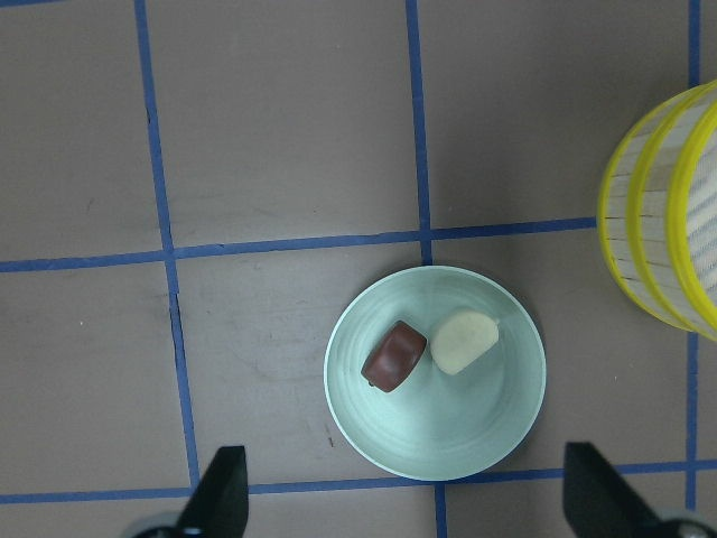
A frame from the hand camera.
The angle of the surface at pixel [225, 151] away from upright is 90 degrees.
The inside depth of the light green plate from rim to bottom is 2.4 centimeters.
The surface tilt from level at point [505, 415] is 37 degrees.
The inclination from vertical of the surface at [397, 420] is 83 degrees.
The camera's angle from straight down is 8 degrees.
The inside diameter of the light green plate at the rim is 18.8 centimeters.
